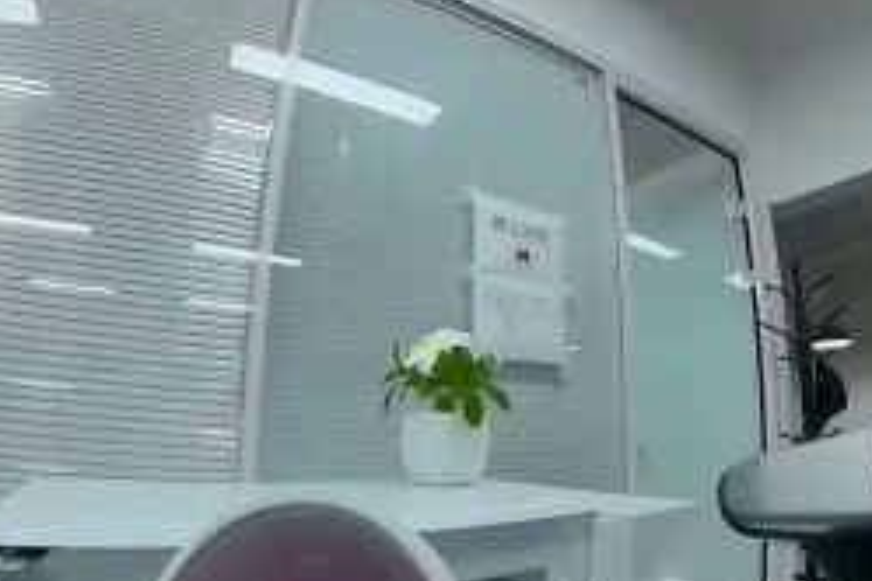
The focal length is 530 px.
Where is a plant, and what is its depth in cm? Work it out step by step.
Position in the image: (443, 369)
Edges: (391, 365), (501, 388)
Apparent size = sqrt((501 - 391)**2 + (388 - 365)**2) = 112 px
True size ~ 10.3 cm
Distance from the camera = focal length * true size / apparent size = 530 * 10.3 / 112 = 48.7 cm
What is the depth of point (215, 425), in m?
0.98
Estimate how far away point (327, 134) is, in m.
1.20
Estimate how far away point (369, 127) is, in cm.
126.5
